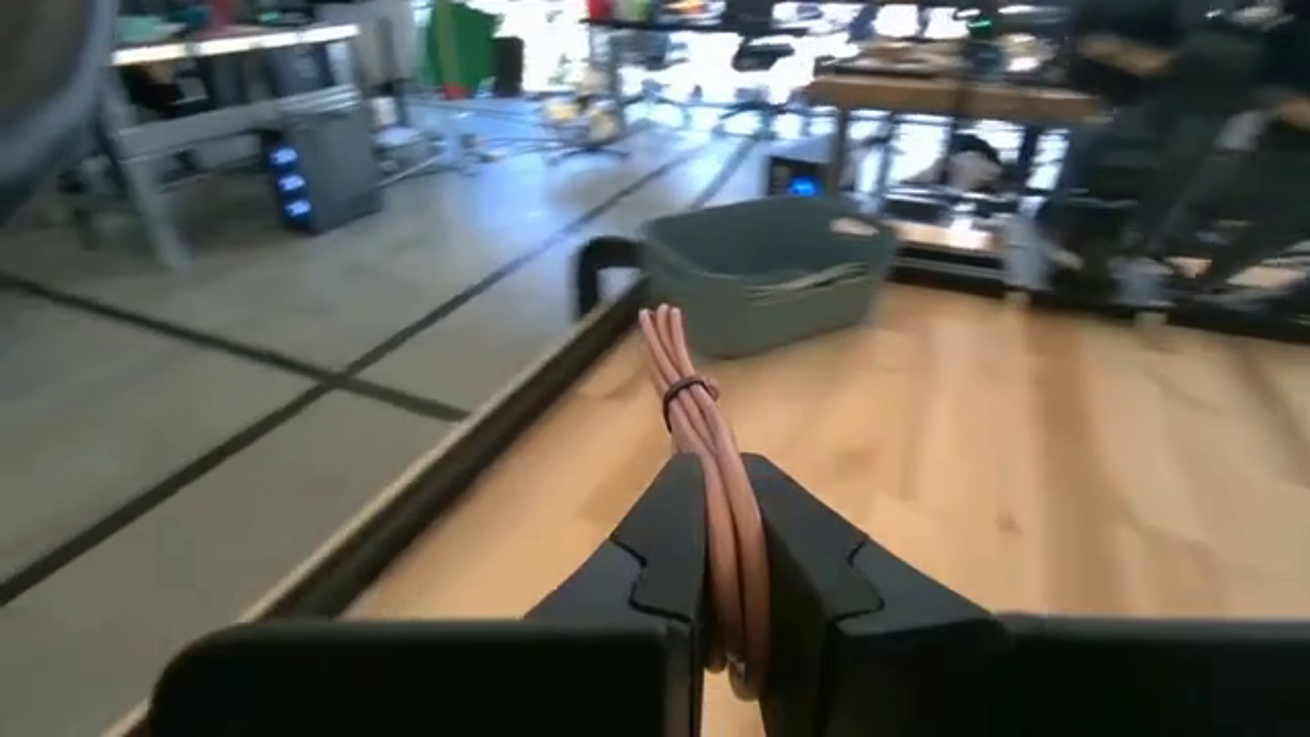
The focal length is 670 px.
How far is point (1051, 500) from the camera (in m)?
0.396
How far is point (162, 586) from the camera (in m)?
1.445
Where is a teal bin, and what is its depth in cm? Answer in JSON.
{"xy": [770, 267], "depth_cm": 66.9}
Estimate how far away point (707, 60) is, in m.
4.087
